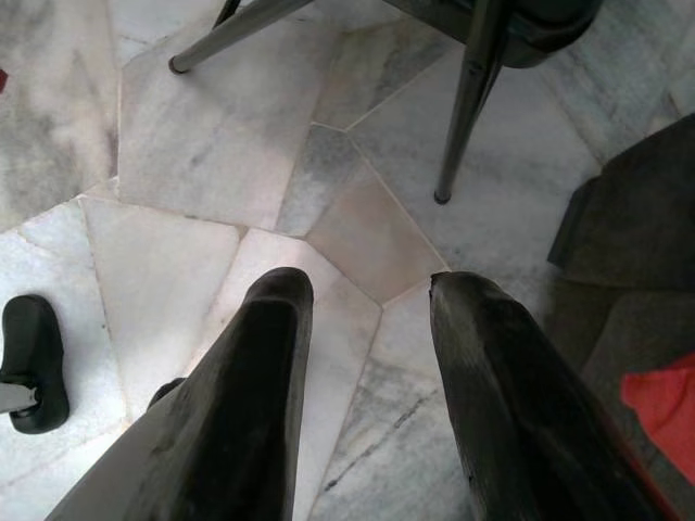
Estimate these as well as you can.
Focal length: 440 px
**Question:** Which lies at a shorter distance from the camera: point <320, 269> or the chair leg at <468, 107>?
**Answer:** the chair leg at <468, 107>

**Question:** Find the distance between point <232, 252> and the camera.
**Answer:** 641 millimeters

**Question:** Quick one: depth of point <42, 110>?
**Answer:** 624 millimeters

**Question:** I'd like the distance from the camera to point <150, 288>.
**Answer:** 632 millimeters

